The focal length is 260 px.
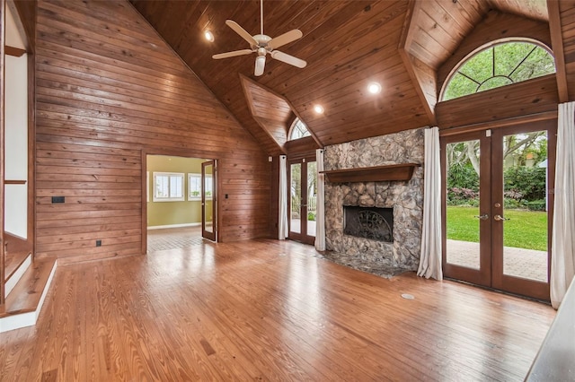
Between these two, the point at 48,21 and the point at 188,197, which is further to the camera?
the point at 188,197

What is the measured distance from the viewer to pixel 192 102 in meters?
6.16

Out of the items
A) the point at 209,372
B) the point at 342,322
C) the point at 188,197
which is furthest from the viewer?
the point at 188,197

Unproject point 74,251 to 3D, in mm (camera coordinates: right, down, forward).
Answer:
(-3942, 1120, 4824)

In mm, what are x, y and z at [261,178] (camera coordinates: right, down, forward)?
(-737, -349, 7512)

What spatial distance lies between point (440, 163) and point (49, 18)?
704 centimetres

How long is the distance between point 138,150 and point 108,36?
2225 mm

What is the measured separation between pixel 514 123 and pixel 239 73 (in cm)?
464

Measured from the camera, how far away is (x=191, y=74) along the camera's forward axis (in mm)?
6145

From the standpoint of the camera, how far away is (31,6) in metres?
4.10

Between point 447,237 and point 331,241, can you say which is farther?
point 331,241

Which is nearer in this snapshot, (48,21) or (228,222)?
(48,21)

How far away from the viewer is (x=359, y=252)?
5.29m

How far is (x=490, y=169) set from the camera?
142 inches

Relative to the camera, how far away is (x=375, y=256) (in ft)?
16.4

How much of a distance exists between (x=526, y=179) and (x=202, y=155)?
5998 millimetres

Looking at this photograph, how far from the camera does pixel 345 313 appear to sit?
2.93 meters

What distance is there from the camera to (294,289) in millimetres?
3633

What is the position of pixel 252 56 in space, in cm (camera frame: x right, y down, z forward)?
(-63, -240, 464)

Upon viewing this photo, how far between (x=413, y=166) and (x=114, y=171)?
18.4ft

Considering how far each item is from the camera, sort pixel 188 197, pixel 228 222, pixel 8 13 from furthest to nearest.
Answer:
pixel 188 197
pixel 228 222
pixel 8 13

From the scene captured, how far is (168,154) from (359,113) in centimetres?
421

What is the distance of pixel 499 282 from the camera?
3.51m
